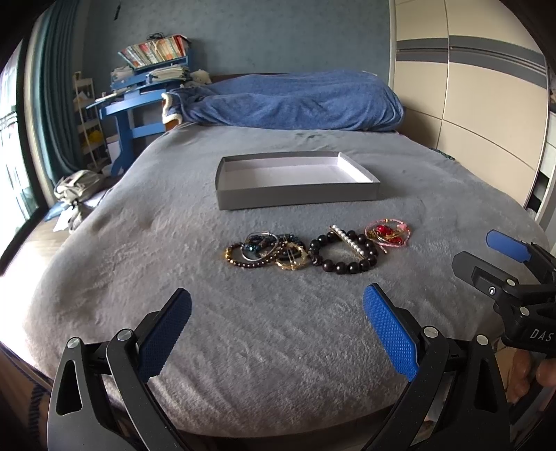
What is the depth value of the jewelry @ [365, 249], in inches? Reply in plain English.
In this image, the depth of the jewelry @ [365, 249] is roughly 10.3 inches.
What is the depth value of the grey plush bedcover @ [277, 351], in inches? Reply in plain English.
In this image, the depth of the grey plush bedcover @ [277, 351] is roughly 6.1 inches.
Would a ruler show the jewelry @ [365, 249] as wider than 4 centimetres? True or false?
True
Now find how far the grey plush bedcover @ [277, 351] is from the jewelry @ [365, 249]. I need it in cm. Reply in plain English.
The distance separating the jewelry @ [365, 249] and the grey plush bedcover @ [277, 351] is roughly 17.4 centimetres.
